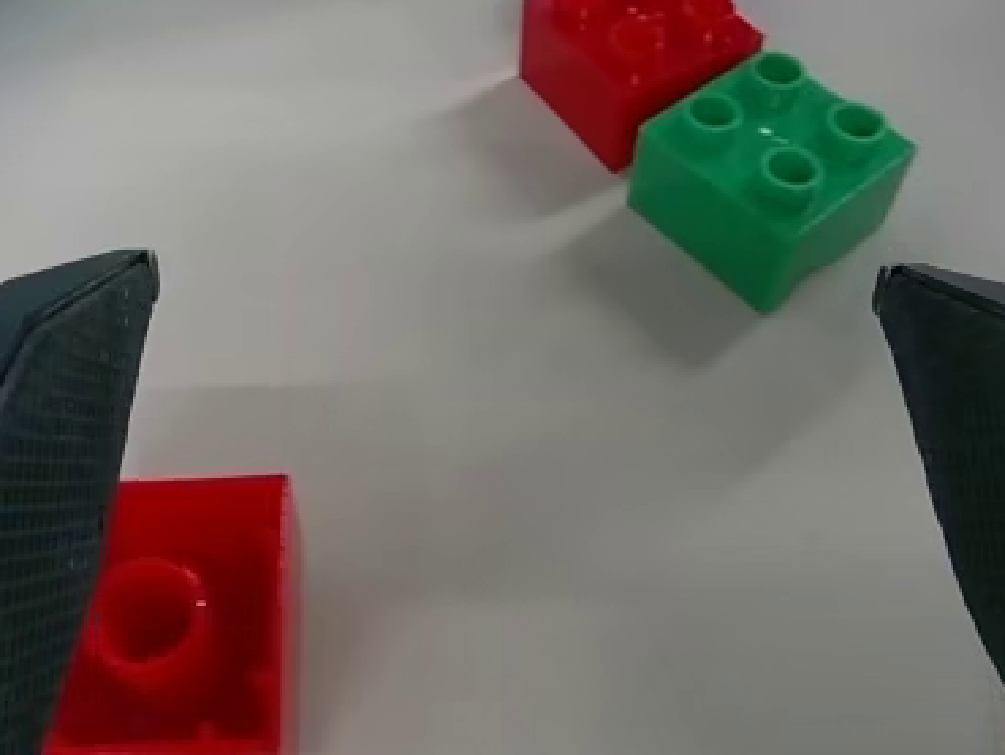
Query: Find the true width of the green block at (764, 169).
Result: 3.7 cm, roughly.
Query: Let me check the distance from the green block at (764, 169) to the red block at (180, 699).
Result: roughly 10.9 cm
Query: Of the green block at (764, 169) and the red block at (180, 699), which lies nearer to the camera?
Result: The red block sits closer.
